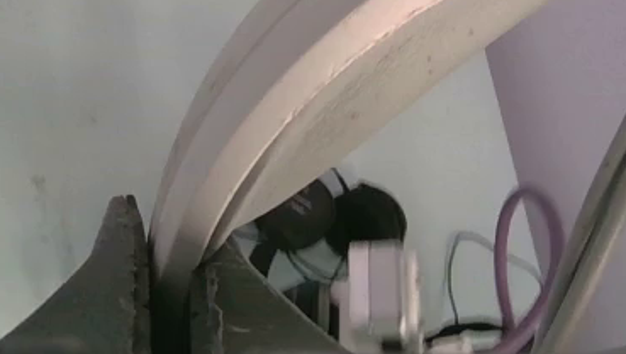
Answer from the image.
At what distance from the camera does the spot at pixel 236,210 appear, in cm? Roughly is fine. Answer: 11
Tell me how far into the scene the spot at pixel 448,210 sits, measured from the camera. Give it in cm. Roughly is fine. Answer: 82
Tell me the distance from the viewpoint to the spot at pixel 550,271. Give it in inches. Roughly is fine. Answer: 36
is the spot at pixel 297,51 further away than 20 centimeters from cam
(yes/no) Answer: No.
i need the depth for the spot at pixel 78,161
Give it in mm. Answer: 527
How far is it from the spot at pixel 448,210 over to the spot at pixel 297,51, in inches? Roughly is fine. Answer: 29
